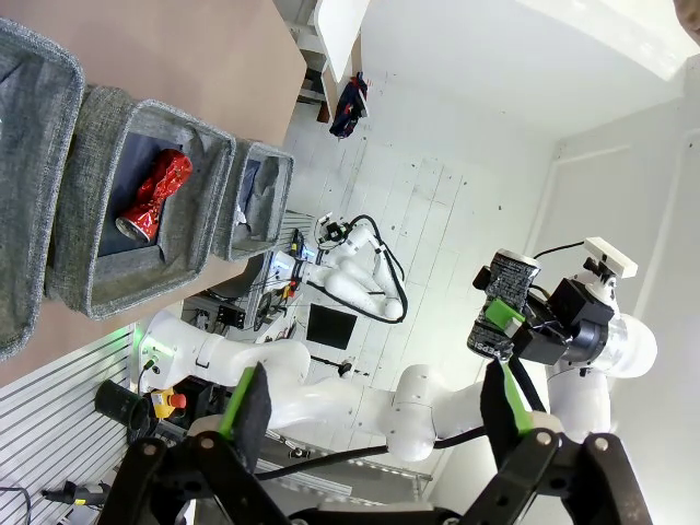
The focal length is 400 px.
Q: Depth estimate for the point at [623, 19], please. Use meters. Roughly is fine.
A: about 1.36 meters
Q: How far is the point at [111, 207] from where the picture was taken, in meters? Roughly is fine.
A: about 0.41 meters
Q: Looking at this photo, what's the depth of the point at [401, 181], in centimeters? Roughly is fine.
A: about 368 centimeters
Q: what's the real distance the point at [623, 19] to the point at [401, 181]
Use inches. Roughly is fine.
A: about 99 inches
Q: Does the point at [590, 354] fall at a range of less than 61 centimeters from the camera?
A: yes
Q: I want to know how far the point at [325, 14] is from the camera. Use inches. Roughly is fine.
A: about 38 inches
